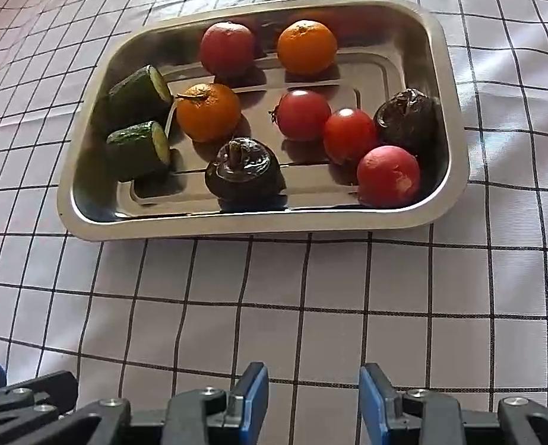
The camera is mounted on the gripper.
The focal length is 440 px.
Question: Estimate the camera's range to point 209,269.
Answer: ~26.7 cm

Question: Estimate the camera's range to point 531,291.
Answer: ~22.1 cm

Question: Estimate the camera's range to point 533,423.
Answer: ~7.1 cm

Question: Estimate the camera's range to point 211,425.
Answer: ~8.9 cm

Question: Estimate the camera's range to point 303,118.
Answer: ~27.0 cm

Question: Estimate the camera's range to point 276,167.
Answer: ~26.7 cm

